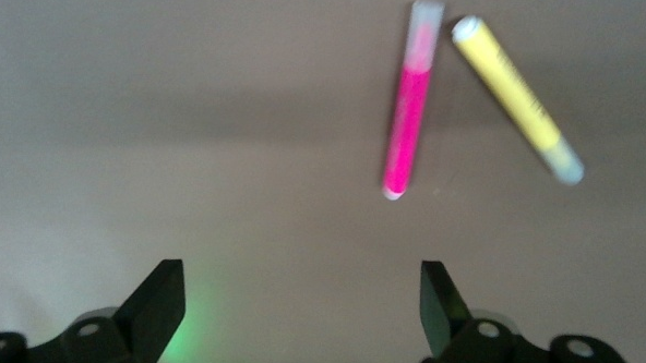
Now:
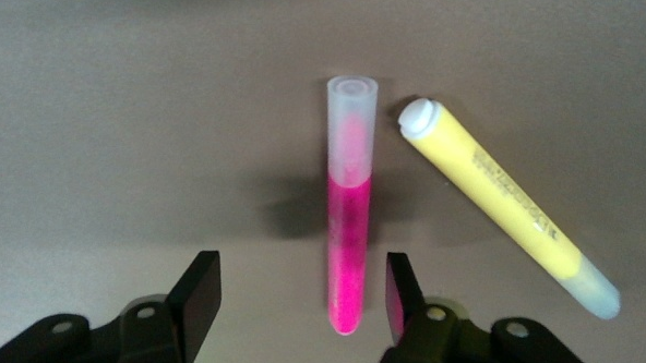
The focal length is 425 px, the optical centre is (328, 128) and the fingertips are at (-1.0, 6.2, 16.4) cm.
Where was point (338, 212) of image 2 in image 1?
[407, 92]
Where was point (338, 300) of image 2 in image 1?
[395, 165]
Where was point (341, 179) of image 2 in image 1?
[412, 67]
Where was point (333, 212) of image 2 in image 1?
[403, 92]
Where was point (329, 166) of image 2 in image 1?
[405, 58]
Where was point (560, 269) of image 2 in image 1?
[542, 144]
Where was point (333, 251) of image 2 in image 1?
[398, 125]
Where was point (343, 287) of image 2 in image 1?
[400, 154]
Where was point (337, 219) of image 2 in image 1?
[405, 98]
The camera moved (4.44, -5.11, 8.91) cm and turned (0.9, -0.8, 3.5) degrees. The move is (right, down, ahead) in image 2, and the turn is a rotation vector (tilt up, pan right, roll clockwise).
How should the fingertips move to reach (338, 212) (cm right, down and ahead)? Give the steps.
Same point in image 1: (407, 92)
Lens distortion: small
With the camera's turn undone = (407, 92) rotated by (-0.9, 0.8, -3.5) degrees = (411, 94)
Disparity in y = 94 - 212 = -118 px
Pixels from centre = 94 - 128 = -34 px
Depth = (focal length * move down - pixels from centre * move ahead) / disparity = (425 * (-5.11) - (-34) * 8.91) / (-118) = (-2171.75 - (-302.94)) / (-118) = -1868.81 / (-118) = 15.8 cm
Right of the camera = (x - centre x) * depth / focal length = (338 - 328) * 15.8 / 425 = 0.4 cm
Down from the camera = (y - centre y) * depth / focal length = (212 - 128) * 15.8 / 425 = 3.1 cm
Offset = (right, down, depth) - fingertips = (0.4, 3.1, 15.8) - (-1.0, 6.2, 16.4) = (1.4, -3.1, -0.6) cm
Is that point where the fingertips would close? no
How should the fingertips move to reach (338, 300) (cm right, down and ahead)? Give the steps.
Same point in image 1: (395, 165)
Lens distortion: small
With the camera's turn undone = (395, 165) rotated by (-0.9, 0.8, -3.5) degrees = (404, 167)
Disparity in y = 167 - 300 = -133 px
Pixels from centre = 167 - 128 = 39 px
Depth = (focal length * move down - pixels from centre * move ahead) / disparity = (425 * (-5.11) - 39 * 8.91) / (-133) = (-2171.75 - 347.49) / (-133) = -2519.24 / (-133) = 18.9 cm
Right of the camera = (x - centre x) * depth / focal length = (338 - 328) * 18.9 / 425 = 0.4 cm
Down from the camera = (y - centre y) * depth / focal length = (300 - 128) * 18.9 / 425 = 7.6 cm
Offset = (right, down, depth) - fingertips = (0.4, 7.6, 18.9) - (-1.0, 6.2, 16.4) = (1.4, 1.4, 2.5) cm
Is that point where the fingertips would close? no
